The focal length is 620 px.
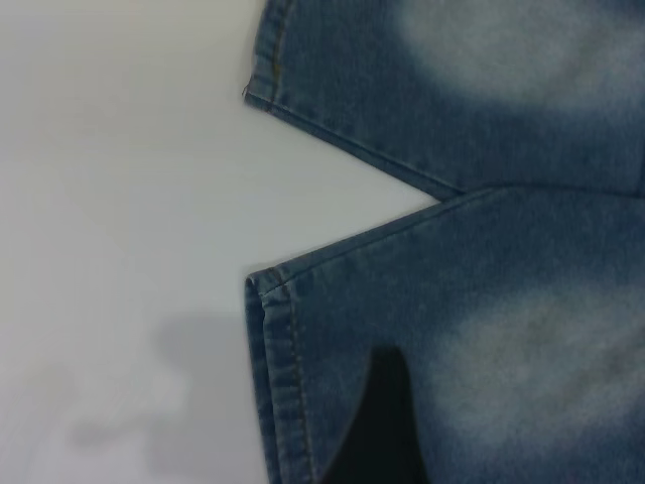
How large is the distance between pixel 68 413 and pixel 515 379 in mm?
226

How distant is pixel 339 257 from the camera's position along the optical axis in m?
0.328

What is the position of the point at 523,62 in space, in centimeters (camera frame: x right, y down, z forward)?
(11.1, -10.7, 35.5)

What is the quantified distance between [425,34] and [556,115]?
0.087 metres

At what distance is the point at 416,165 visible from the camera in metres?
0.338

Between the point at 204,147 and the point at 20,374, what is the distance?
0.478ft

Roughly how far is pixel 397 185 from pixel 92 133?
0.544ft

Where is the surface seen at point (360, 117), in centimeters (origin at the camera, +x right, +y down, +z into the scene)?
(1.7, -7.2, 33.8)

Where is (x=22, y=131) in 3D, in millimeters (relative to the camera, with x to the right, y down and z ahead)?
(-160, -61, 326)

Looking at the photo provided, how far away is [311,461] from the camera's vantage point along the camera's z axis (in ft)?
1.017

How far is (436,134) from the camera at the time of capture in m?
0.340

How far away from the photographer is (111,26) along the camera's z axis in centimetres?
34.2

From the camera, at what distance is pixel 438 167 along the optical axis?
1.109 feet

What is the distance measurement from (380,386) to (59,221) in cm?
25.8

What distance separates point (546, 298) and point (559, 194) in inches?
2.32

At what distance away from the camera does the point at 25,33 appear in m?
0.336

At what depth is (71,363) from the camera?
30.7 cm

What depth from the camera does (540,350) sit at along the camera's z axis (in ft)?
1.074
